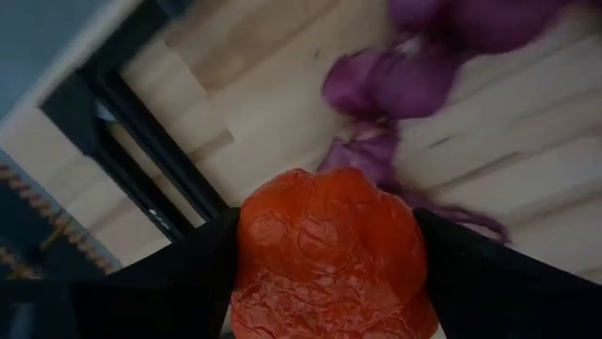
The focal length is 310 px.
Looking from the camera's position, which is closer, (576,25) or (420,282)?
(420,282)

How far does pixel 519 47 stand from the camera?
15.4 cm

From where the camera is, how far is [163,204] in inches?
12.50

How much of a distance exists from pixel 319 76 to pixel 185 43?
0.115 meters

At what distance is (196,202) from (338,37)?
0.657 feet

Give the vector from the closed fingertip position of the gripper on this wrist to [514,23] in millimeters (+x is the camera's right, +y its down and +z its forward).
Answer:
(91, -90, 35)

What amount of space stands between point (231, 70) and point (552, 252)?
0.338 m

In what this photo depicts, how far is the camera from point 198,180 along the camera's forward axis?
11.76 inches

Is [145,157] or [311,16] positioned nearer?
[311,16]

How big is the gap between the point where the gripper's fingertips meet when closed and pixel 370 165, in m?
0.101

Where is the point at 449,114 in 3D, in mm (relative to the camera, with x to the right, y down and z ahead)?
(117, -46, 243)

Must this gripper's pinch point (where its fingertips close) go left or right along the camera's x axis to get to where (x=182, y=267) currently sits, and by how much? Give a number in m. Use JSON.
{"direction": "left", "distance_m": 0.035}

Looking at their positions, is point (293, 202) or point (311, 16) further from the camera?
point (311, 16)

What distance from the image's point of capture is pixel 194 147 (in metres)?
0.294

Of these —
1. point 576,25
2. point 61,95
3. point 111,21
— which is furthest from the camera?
point 61,95

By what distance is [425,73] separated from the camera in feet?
0.543

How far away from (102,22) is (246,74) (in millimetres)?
121

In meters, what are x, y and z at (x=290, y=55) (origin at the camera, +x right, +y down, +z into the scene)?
(-0.010, -0.094, 0.243)

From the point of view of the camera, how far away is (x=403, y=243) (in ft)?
0.269

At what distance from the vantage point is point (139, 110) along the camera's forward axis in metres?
0.274

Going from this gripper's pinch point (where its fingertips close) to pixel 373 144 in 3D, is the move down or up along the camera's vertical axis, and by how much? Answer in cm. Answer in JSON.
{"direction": "up", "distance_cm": 3.7}

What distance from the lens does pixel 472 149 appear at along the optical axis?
253 mm

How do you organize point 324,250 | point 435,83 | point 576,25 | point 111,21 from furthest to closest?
point 111,21, point 576,25, point 435,83, point 324,250

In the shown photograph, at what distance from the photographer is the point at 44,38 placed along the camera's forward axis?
10.40 inches

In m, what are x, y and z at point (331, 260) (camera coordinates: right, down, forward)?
(0.007, 0.022, 0.078)

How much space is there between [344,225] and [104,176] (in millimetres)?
336
